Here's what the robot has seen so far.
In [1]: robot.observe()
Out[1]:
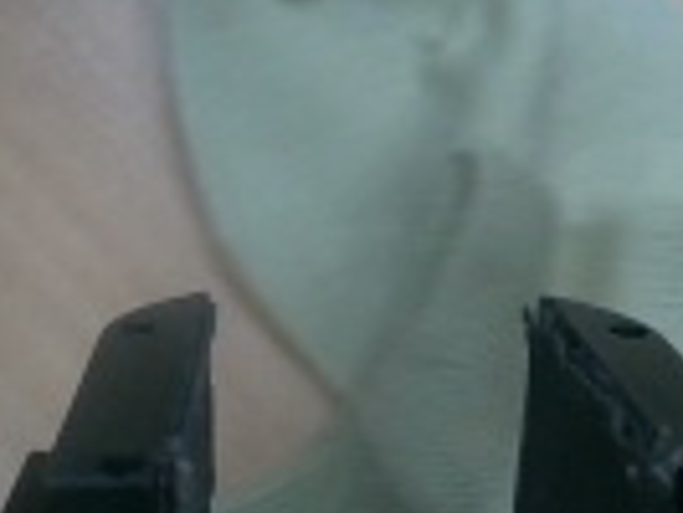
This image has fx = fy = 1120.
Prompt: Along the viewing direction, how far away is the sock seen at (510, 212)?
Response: about 15.2 cm

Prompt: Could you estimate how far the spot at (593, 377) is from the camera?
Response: about 9.1 cm

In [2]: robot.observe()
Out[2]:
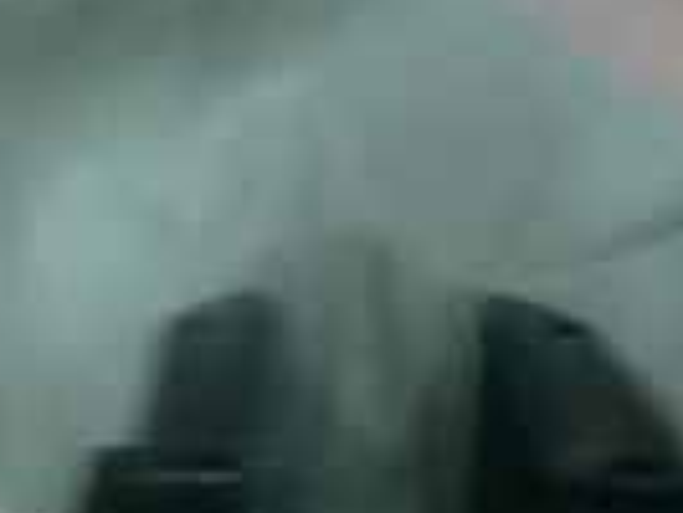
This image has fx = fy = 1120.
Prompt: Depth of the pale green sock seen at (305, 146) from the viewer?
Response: about 10.6 cm

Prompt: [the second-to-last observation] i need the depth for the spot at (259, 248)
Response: about 14.8 cm

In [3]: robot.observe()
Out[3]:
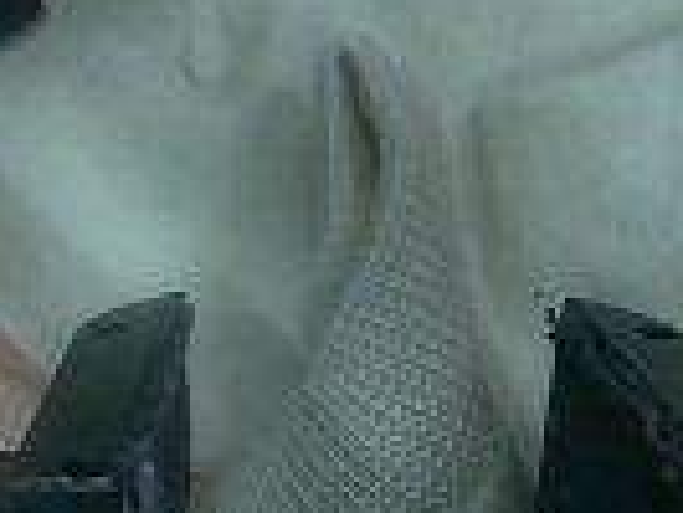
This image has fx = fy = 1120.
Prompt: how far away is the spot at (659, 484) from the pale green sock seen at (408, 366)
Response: about 2.9 cm

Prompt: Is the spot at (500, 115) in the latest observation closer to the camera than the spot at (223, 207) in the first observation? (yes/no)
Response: yes

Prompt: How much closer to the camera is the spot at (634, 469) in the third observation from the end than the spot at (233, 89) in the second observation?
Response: 2.7 cm

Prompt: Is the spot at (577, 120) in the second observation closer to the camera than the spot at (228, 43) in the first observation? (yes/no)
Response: yes

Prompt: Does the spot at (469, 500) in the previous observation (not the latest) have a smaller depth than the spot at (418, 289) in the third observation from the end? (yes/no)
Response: yes

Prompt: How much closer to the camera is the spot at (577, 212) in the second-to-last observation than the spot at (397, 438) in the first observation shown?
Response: 3.1 cm

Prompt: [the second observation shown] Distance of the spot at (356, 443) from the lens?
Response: about 10.0 cm

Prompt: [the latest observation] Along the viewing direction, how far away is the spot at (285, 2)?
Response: about 11.2 cm

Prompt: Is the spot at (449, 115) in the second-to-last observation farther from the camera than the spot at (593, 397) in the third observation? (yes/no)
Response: yes

